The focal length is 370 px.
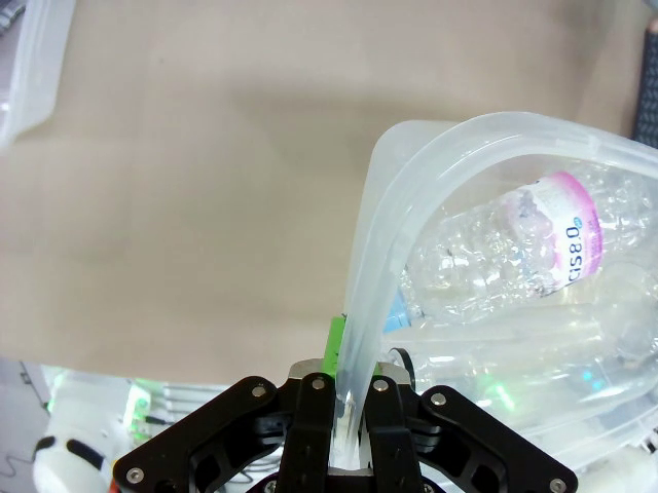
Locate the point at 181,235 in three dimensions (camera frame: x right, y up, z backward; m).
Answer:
(-0.137, 0.015, -0.329)

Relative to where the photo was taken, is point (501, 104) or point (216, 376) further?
point (216, 376)

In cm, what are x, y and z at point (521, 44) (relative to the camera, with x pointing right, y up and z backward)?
(20.2, 21.7, -31.1)

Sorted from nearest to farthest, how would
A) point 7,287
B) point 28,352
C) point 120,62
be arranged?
point 120,62, point 7,287, point 28,352

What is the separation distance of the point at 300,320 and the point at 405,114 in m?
0.23

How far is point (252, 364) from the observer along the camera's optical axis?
39.8 cm

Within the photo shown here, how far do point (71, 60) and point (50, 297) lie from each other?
0.25 metres

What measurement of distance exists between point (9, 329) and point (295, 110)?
0.42 metres

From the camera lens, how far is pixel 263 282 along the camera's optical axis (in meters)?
0.36

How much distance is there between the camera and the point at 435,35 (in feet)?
0.97

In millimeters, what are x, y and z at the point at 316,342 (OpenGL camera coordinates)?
(-14, -99, -400)

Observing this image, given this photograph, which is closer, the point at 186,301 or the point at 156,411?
the point at 186,301

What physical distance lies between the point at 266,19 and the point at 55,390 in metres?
0.60

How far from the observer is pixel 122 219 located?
312 millimetres

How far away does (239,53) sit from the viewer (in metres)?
0.28

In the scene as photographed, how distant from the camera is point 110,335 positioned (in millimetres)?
354

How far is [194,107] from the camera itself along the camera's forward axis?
0.29 meters

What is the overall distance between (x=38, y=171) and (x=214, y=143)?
18.3 cm

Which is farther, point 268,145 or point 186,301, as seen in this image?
point 186,301

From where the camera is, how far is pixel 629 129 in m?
0.37

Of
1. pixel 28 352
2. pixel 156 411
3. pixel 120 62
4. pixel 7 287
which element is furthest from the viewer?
pixel 156 411

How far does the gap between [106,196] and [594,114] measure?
21.64 inches

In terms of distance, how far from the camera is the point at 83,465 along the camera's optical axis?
1.134ft
